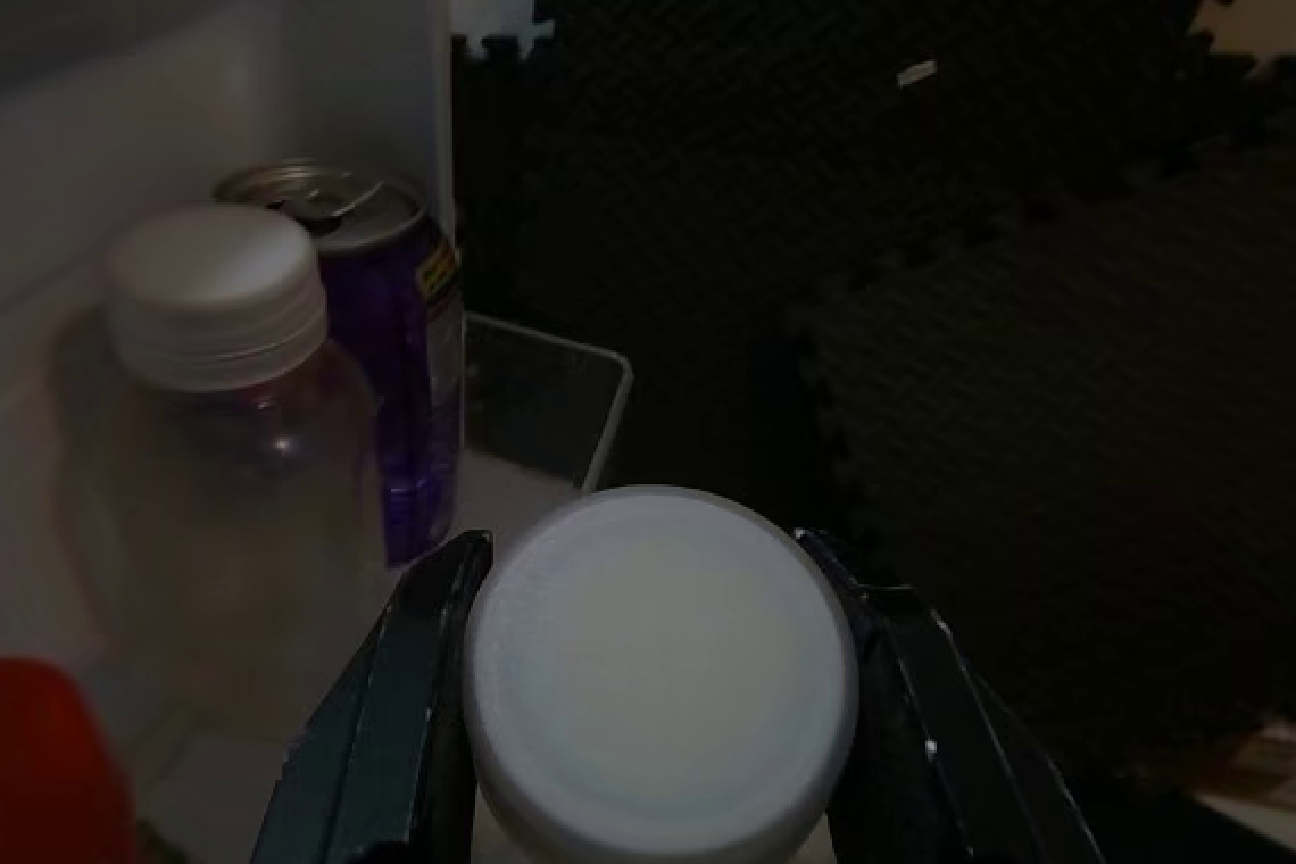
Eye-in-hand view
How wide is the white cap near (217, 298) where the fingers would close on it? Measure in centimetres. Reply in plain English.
Measured across, the white cap near (217, 298) comes to 4.5 centimetres.
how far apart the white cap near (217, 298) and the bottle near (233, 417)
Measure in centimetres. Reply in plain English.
The estimated distance from the bottle near (233, 417) to the white cap near (217, 298) is 3.1 centimetres.
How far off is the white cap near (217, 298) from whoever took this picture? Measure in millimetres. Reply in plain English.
The white cap near (217, 298) is at a depth of 193 millimetres.
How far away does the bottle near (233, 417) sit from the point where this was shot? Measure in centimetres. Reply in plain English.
Looking through the camera, the bottle near (233, 417) is about 21.1 centimetres away.
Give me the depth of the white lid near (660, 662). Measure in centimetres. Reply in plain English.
The z-distance from the camera to the white lid near (660, 662) is 8.1 centimetres.
